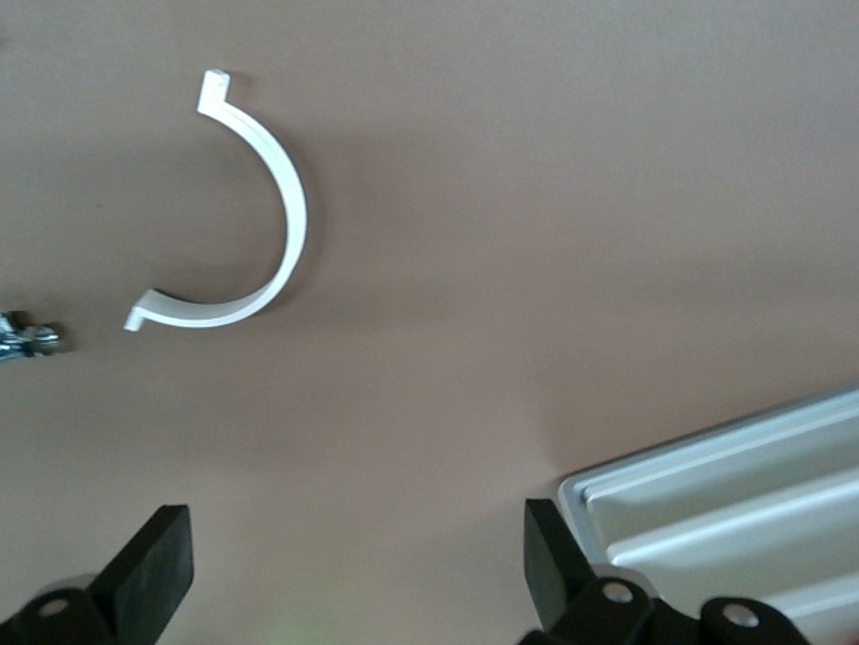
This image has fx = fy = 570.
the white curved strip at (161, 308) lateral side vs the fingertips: Left.
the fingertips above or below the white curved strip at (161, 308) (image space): Below.
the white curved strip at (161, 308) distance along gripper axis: 246 mm.
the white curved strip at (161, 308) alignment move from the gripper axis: 160 mm to the left, then 35 mm up.
